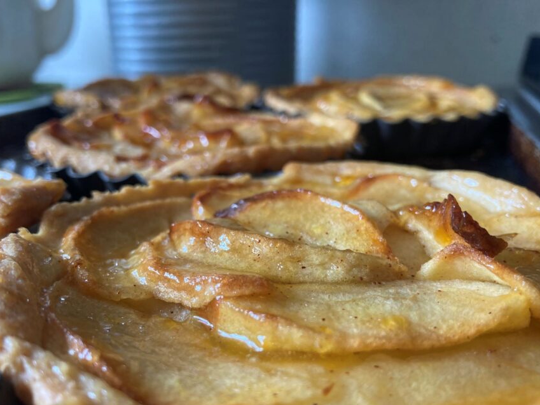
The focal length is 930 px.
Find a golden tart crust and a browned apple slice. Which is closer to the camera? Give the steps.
Golden tart crust: at (187, 140), depth ≈ 27.2 cm
Browned apple slice: at (369, 316), depth ≈ 16.1 cm
Compare the depths: 16.1 < 27.2
Closer to the camera: browned apple slice
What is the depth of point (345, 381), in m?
0.156
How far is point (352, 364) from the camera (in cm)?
15.9
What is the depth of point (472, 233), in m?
0.177
